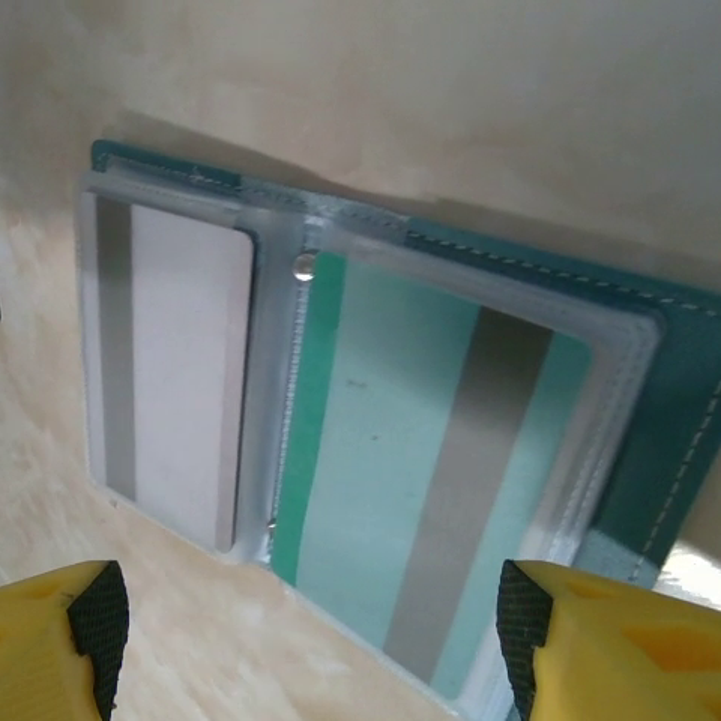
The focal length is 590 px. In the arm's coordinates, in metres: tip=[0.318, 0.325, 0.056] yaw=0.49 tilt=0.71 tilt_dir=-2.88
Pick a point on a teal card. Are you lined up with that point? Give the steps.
Teal card: pixel (430, 451)
Where the gripper would land, going straight down: (416, 507)
Gap right in the picture: about 0.003 m
Gap up in the picture: about 0.013 m
Picture right, in the arm's axes = (cos(yaw), sin(yaw)) = (cos(0.49), sin(0.49)) = (0.882, 0.471)
Picture up, in the arm's axes = (-sin(yaw), cos(yaw)) = (-0.471, 0.882)
Move = gap right * picture right + gap up * picture up = 0.003 * (0.882, 0.471) + 0.013 * (-0.471, 0.882) = (-0.003, 0.013) m
Target = tip + move = (0.318, 0.325) + (-0.003, 0.013) = (0.315, 0.338) m
Length of the move = sqrt((-0.003)^2 + 0.013^2) = 0.013 m
Lined up (within 0.02 m)? 0.013 < 0.02, so yes
